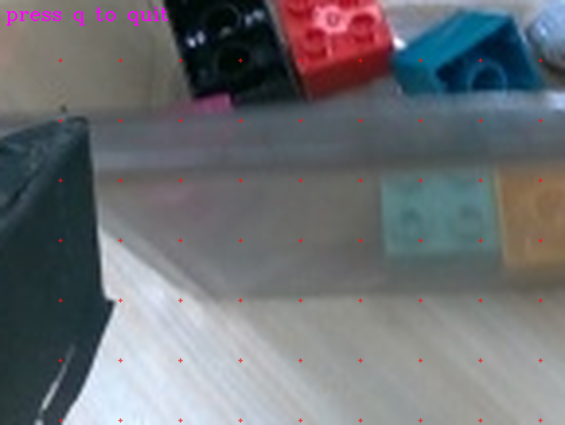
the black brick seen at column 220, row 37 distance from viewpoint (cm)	27.2
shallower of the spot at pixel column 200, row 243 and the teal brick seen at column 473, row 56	spot at pixel column 200, row 243
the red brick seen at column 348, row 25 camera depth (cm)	26.3
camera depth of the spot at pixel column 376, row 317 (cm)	25.1
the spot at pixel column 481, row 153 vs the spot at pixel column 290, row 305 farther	spot at pixel column 290, row 305
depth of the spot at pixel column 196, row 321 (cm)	25.9
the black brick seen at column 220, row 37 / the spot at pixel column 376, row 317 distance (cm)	10.1
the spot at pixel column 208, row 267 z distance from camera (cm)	21.8
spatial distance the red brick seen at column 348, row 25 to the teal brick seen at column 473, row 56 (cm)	4.1
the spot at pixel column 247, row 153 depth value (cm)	13.2
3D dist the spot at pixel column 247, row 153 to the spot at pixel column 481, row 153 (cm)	3.6
